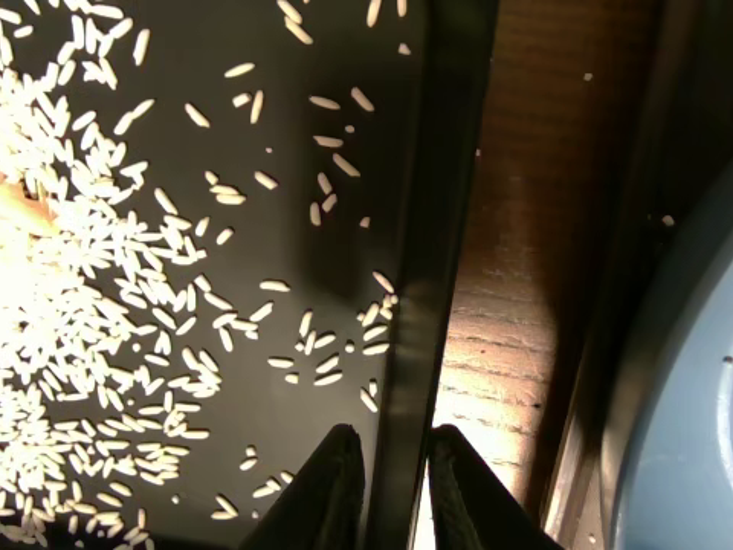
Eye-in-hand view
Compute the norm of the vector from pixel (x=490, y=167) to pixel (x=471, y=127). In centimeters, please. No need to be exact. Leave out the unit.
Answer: 1
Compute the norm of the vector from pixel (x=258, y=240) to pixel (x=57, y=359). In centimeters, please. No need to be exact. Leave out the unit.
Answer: 7
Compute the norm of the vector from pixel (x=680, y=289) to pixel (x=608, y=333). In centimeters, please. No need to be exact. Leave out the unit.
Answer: 2
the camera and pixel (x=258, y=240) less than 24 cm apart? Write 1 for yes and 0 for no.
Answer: 1
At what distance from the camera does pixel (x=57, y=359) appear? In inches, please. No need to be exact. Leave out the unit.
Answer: 5
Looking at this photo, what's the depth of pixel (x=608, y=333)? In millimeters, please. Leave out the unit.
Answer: 119
